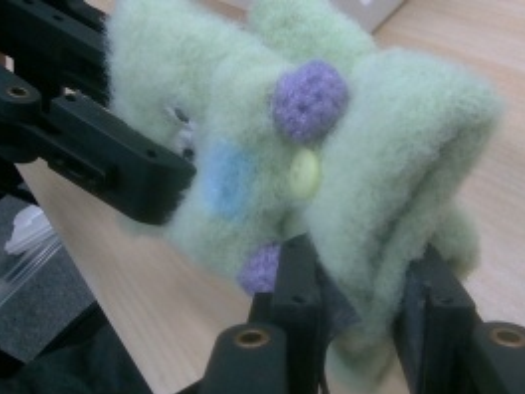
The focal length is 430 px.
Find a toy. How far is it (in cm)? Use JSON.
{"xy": [339, 126], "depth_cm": 8.8}
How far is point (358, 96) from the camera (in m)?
0.085
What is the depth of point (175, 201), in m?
0.124
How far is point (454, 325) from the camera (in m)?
0.071
